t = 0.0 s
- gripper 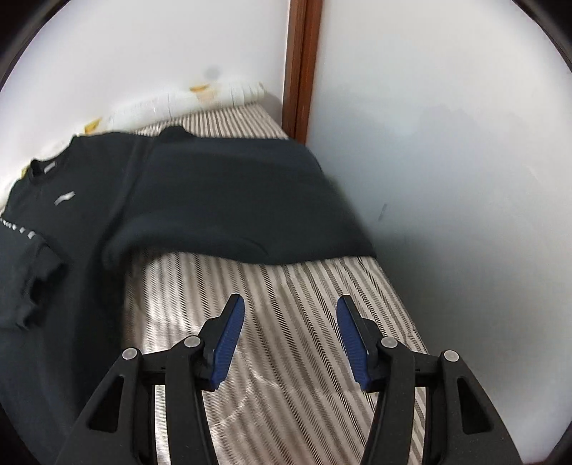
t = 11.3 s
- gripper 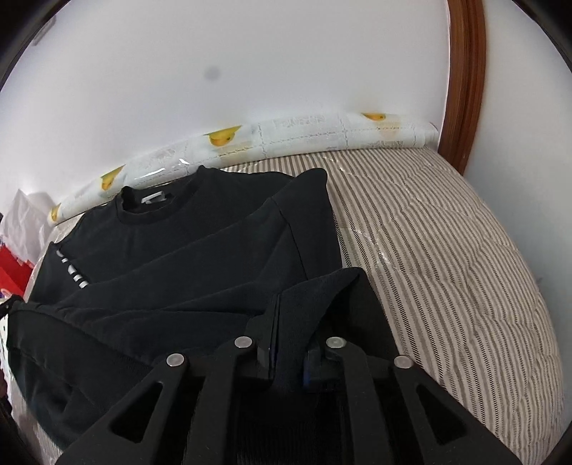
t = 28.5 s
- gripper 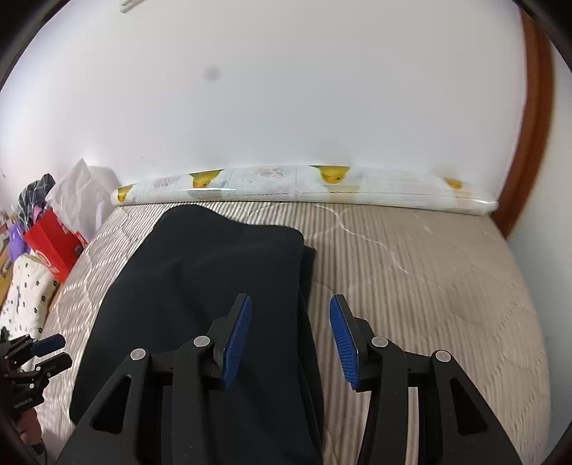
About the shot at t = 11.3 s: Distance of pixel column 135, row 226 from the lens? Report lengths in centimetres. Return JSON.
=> {"answer_cm": 23.4}
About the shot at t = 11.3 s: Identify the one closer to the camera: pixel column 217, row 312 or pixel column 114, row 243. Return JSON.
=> {"answer": "pixel column 217, row 312"}
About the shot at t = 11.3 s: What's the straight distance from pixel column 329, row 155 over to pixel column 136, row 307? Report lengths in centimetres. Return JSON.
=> {"answer_cm": 31.6}
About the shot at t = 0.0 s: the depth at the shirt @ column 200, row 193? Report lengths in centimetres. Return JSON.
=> {"answer_cm": 18.1}
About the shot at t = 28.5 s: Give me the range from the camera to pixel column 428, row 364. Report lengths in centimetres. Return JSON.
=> {"answer_cm": 6.4}
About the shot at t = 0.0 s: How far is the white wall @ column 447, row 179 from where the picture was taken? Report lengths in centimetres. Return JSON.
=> {"answer_cm": 18.4}
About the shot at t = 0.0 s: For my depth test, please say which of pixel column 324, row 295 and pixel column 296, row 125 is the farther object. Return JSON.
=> {"answer": "pixel column 296, row 125"}
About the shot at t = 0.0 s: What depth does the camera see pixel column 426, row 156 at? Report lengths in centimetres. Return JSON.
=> {"answer_cm": 20.2}
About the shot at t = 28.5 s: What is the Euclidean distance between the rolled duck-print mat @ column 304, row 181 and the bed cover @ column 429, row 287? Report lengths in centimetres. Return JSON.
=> {"answer_cm": 27.2}
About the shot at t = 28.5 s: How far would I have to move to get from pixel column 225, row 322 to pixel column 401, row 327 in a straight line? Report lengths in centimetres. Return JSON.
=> {"answer_cm": 22.6}
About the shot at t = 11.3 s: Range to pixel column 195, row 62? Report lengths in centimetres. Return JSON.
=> {"answer_cm": 23.6}
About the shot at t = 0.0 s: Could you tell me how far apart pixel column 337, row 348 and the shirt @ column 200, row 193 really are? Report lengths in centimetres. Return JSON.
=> {"answer_cm": 16.3}
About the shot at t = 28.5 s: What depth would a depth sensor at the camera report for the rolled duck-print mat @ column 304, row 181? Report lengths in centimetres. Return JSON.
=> {"answer_cm": 38.6}
